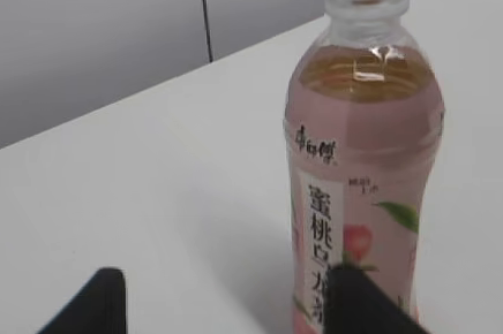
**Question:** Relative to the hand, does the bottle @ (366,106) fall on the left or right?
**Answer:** Right.

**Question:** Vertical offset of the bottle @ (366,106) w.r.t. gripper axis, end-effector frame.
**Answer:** Up by 1.3 centimeters.

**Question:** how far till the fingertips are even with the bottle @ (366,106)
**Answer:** ~9.8 centimeters.

